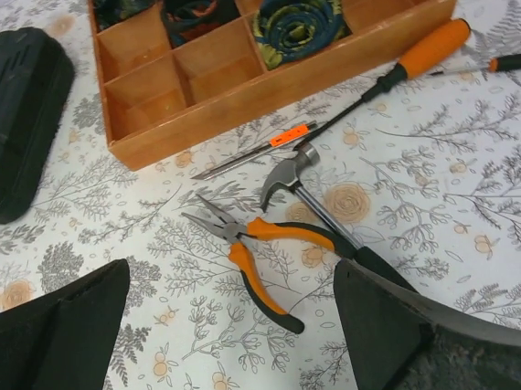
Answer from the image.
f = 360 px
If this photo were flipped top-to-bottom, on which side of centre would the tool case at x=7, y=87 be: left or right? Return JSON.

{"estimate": "left"}

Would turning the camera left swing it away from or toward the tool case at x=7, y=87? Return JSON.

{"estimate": "toward"}

